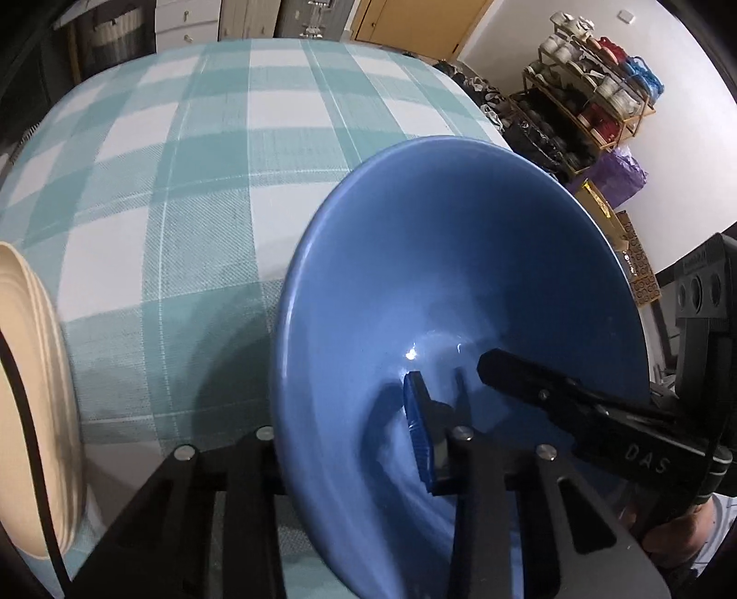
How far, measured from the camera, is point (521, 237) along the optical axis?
0.421 feet

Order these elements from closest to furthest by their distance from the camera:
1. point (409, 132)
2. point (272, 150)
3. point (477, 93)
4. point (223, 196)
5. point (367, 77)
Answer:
point (223, 196) → point (272, 150) → point (409, 132) → point (367, 77) → point (477, 93)

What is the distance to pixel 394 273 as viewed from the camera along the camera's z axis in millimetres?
121

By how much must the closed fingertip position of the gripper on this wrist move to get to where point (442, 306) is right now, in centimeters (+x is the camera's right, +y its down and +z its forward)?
(4.0, -3.5, 1.3)

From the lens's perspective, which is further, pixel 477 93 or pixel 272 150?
pixel 477 93

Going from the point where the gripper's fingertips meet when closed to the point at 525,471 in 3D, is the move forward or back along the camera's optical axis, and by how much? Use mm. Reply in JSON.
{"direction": "back", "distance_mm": 71}

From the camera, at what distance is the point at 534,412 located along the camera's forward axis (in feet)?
0.45

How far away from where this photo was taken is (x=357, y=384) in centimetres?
11.0

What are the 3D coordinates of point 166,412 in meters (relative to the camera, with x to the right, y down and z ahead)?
(-0.101, 0.054, 0.110)

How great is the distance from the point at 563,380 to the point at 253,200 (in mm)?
201

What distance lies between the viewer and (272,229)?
164 mm

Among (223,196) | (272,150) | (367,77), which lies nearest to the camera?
(223,196)

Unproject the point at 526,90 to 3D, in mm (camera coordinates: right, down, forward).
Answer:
(976, -1310, 1122)

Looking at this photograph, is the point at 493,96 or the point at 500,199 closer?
the point at 500,199

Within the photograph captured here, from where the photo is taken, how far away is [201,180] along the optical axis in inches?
6.28

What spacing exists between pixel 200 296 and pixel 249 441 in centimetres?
9.9

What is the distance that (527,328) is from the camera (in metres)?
0.14

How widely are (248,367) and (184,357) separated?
36 mm

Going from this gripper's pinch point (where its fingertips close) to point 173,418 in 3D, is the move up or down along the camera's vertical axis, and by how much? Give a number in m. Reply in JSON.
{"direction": "down", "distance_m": 0.022}

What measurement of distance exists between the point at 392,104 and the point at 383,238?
10.27 inches

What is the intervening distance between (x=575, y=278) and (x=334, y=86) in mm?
304

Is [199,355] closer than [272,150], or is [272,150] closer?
[199,355]

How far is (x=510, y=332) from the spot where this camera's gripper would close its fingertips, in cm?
8.9

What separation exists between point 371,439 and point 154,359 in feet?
0.38

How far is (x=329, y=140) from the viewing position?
208 millimetres

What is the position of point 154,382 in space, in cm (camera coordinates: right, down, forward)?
(-10.9, 3.9, 11.3)

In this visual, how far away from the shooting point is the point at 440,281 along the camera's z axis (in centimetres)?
14.0
